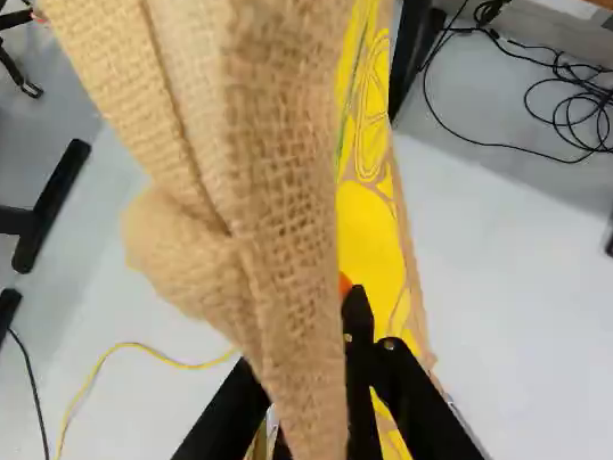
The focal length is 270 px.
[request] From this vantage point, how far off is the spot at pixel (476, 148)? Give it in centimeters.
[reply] 90.5 centimeters from the camera.
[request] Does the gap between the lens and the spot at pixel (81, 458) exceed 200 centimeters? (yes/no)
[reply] No
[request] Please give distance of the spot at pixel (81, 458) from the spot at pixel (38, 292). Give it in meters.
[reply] I get 0.661 meters.
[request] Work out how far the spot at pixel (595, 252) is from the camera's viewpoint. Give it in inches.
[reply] The camera is 31.7 inches from the spot at pixel (595, 252).
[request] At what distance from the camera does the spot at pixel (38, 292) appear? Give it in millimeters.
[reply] I'd say 1154 millimeters.
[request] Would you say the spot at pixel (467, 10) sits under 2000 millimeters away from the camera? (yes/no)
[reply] Yes
